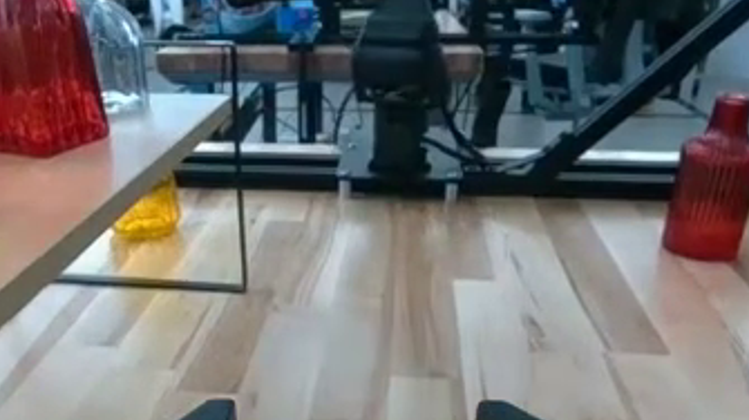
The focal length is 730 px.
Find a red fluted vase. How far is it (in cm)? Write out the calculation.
Pixel: (721, 168)
Edge pixels: (699, 257), (738, 94)
Size in the image = sqrt((738 - 699)^2 + (257 - 94)^2) = 168 px
Physical size ≈ 12.8 cm
Depth = focal length * physical size / size in the image = 730 * 12.8 / 168 = 55.6 cm
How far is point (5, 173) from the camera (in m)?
0.332
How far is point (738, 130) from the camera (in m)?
0.557
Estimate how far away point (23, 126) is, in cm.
35.4
